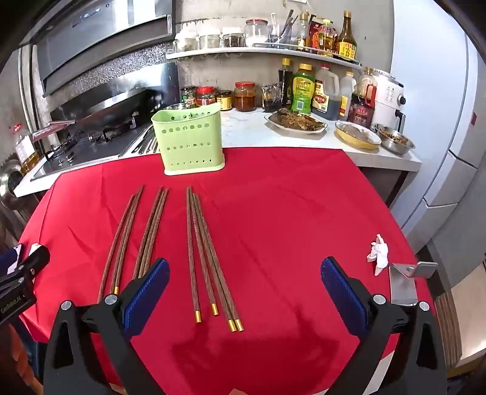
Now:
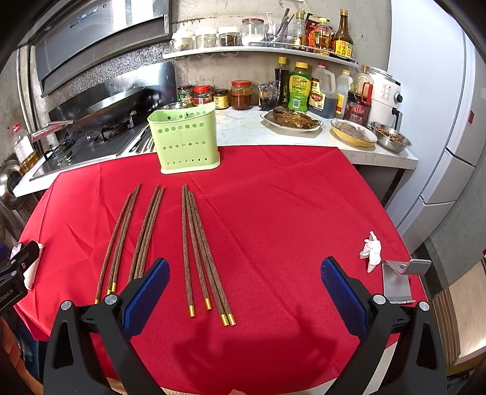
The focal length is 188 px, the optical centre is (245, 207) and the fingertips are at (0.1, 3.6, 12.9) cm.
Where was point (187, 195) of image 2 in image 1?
[192, 197]
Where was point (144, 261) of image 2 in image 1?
[147, 265]
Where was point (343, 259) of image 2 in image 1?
[349, 262]
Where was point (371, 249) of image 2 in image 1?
[378, 252]
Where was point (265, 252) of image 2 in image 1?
[272, 257]
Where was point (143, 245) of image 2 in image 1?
[146, 248]
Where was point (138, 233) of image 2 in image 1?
[142, 236]
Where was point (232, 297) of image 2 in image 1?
[239, 302]
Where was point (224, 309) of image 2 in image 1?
[232, 315]
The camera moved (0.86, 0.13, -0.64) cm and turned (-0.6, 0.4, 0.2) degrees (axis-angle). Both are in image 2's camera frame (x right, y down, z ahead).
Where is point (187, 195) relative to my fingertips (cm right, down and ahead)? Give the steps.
In image 1: (192, 197)
Lens distortion: small
With the camera's turn undone = (192, 197) rotated by (0.6, -0.4, -0.2) degrees = (191, 195)
Disparity in x = 191 - 187 = 4 px, too small to triangulate
Estimated depth ≈ 34.7 cm
Right of the camera ≈ -11.0 cm
Down from the camera ≈ -2.2 cm
From the fingertips = (right, down, depth) - fingertips = (-11.0, -2.2, 34.7) - (0.1, 3.6, 12.9) = (-11.1, -5.8, 21.8) cm
If I closed now, would that point be between the fingertips? no
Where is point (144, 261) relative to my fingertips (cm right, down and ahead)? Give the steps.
In image 1: (147, 265)
Lens distortion: too large to triangulate
Estimated depth ≈ 24.7 cm
Right of the camera ≈ -15.3 cm
Down from the camera ≈ 8.3 cm
From the fingertips = (right, down, depth) - fingertips = (-15.3, 8.3, 24.7) - (0.1, 3.6, 12.9) = (-15.4, 4.7, 11.8) cm
If I closed now, would that point be between the fingertips? no
